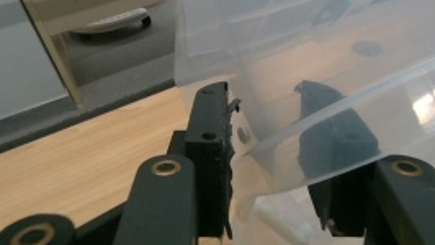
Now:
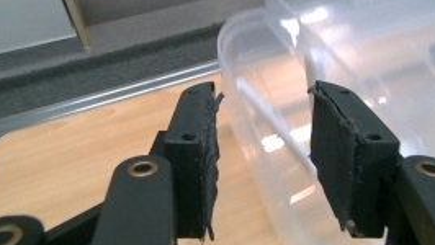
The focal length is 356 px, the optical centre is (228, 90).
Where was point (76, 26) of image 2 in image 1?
[67, 86]
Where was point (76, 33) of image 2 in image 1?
[68, 92]
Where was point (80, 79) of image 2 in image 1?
hidden
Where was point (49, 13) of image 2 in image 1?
[41, 77]
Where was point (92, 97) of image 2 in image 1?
hidden
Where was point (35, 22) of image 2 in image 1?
[28, 86]
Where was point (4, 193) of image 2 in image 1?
out of view
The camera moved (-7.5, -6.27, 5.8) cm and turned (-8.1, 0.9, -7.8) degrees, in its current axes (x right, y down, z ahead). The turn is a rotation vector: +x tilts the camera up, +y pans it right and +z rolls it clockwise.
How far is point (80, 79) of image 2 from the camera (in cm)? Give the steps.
In image 1: hidden, so can't triangulate
Depth ≈ 129.5 cm
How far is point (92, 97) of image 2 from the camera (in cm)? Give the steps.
In image 1: hidden, so can't triangulate
Depth ≈ 122.9 cm
